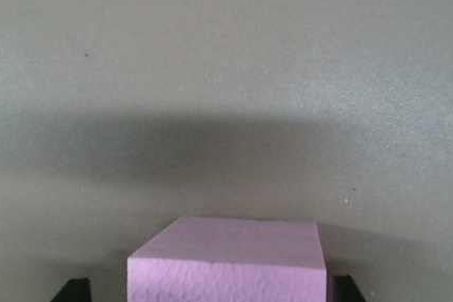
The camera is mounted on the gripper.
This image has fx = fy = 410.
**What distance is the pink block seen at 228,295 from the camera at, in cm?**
12.1 centimeters.

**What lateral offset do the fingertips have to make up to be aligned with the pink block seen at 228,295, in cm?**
Right: 0.7 centimeters.

